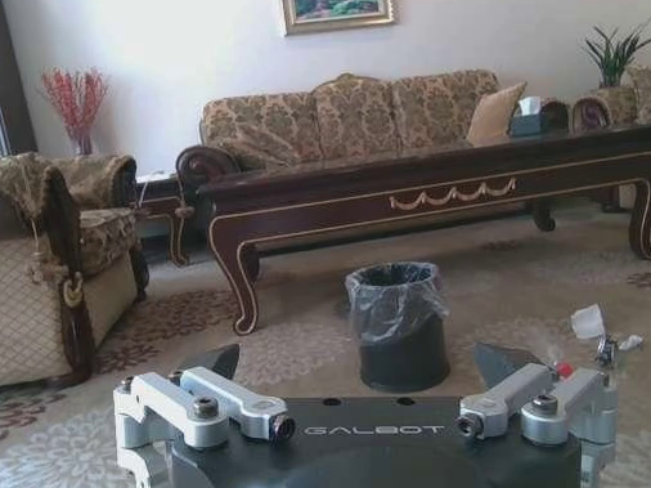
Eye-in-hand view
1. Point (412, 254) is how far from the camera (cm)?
246.8 cm
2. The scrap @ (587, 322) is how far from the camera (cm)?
135.0 cm
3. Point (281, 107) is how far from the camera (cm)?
332.4 cm
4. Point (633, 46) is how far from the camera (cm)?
351.7 cm
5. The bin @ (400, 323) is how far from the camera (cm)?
115.2 cm
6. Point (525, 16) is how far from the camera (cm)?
372.4 cm
